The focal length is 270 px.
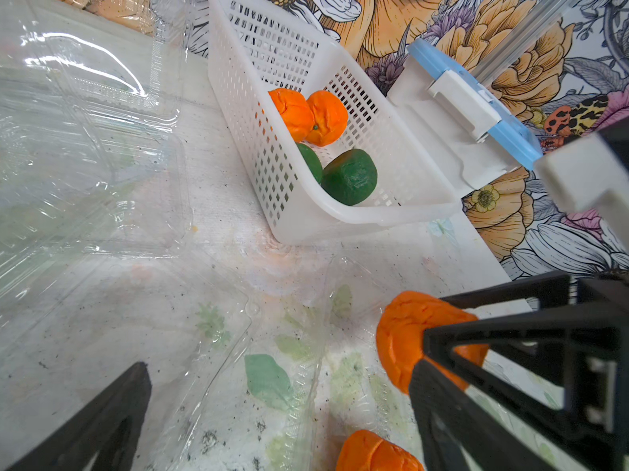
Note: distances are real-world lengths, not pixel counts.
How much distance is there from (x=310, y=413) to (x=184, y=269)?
0.14 m

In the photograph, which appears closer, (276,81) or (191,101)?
(191,101)

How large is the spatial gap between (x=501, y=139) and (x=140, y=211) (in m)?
0.44

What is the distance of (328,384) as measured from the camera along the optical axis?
22.7cm

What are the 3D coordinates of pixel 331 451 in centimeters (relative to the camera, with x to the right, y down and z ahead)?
(1.1, 14.8, 20.2)

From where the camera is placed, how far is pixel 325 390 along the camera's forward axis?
22.3 centimetres

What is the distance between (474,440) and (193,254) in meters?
0.20

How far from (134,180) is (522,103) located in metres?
0.81

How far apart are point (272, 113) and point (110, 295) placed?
174mm

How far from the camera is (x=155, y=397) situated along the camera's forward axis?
6.08 inches

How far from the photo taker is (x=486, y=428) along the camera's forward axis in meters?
0.07

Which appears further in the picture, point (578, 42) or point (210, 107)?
point (578, 42)

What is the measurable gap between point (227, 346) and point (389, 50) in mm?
611

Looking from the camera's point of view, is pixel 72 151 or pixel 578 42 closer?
pixel 72 151

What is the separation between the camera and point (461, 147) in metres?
0.42

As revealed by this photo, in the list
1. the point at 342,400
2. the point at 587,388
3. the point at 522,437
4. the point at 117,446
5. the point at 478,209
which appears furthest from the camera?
the point at 478,209

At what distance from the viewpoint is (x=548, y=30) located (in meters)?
0.63

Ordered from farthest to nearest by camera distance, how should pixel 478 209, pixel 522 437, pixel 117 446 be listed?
pixel 478 209
pixel 522 437
pixel 117 446

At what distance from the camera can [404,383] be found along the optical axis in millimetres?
184

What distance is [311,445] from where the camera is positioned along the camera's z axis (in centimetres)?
19.5

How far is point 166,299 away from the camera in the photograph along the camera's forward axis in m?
0.18

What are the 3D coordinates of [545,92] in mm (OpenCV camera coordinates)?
(496, -293, 633)

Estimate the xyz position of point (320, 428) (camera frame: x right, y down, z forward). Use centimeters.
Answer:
(0.3, 13.5, 20.5)
